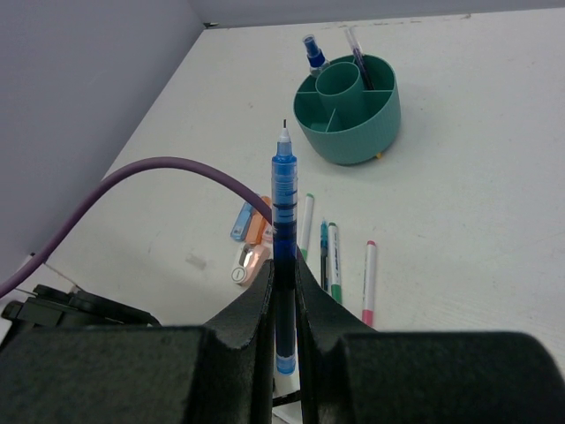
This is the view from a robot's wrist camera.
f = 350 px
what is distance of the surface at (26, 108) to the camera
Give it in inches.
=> 26.6 in
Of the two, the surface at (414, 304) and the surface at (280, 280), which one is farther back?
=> the surface at (414, 304)
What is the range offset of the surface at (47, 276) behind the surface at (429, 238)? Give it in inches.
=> 9.9 in
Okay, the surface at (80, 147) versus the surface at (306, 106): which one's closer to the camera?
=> the surface at (306, 106)
